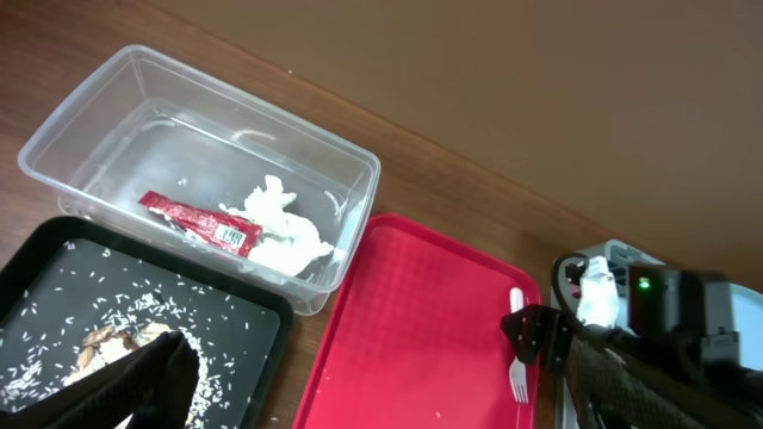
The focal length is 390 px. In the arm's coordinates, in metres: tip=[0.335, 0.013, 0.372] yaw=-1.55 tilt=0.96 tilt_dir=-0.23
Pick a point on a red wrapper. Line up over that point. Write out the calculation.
Red wrapper: at (229, 231)
Where the gripper would land: (262, 391)
Gap right in the picture ≈ -0.062 m
Gap up in the picture ≈ 0.166 m
Picture right, in the arm's axes = (cos(yaw), sin(yaw)) = (cos(-1.55), sin(-1.55)) = (0.021, -1.000)
Picture up, in the arm's axes = (-sin(yaw), cos(yaw)) = (1.000, 0.021)
Move = gap right × picture right + gap up × picture up = -0.062 × (0.021, -1.000) + 0.166 × (1.000, 0.021) = (0.165, 0.065) m
New position = tip + move = (0.335, 0.013) + (0.165, 0.065) = (0.500, 0.078) m
Length of the move = √(0.165² + 0.065²) = 0.177 m
Lined up before moving (within 0.02 m)? 0.177 ≥ 0.02, so no
